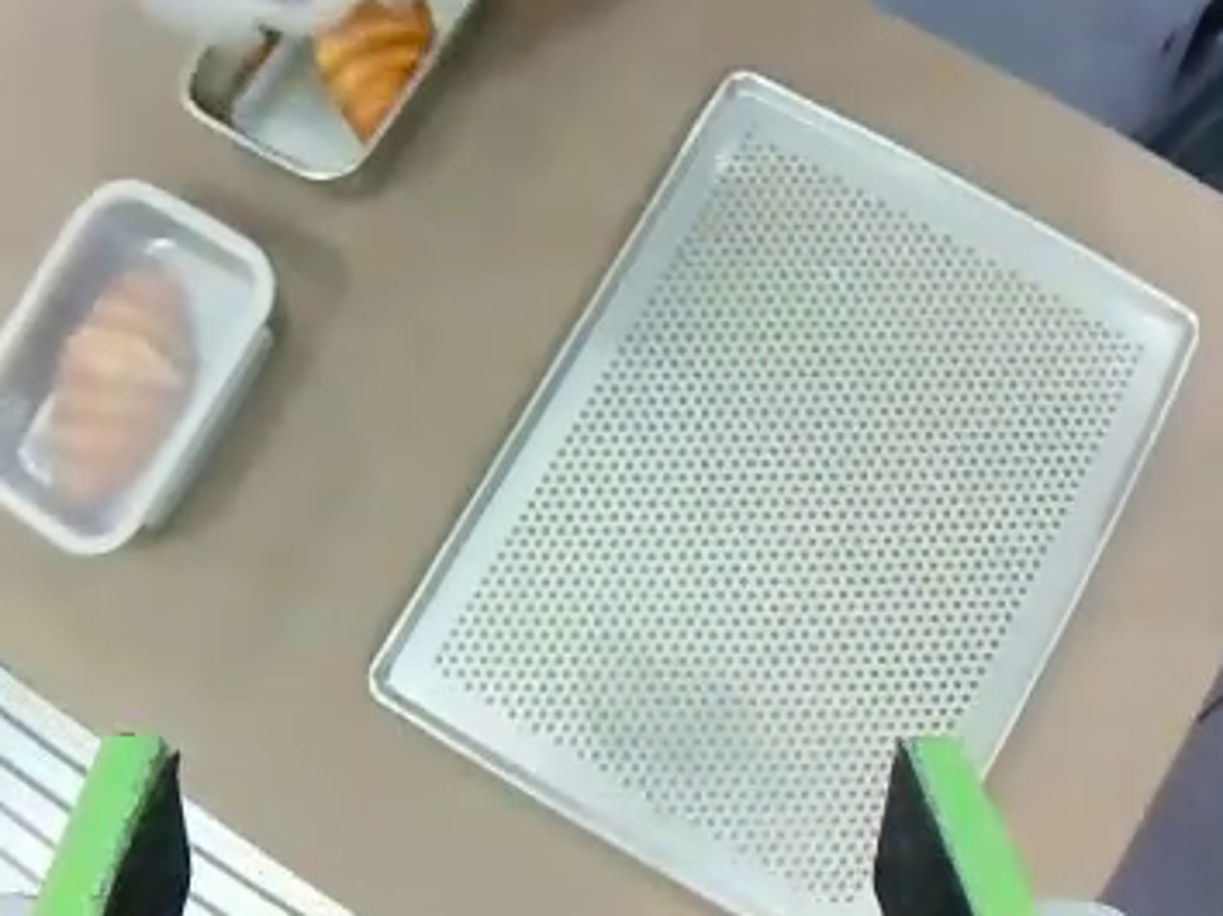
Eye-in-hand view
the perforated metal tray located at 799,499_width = 310 mm
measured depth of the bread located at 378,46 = 691 mm
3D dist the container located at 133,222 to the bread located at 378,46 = 173 mm
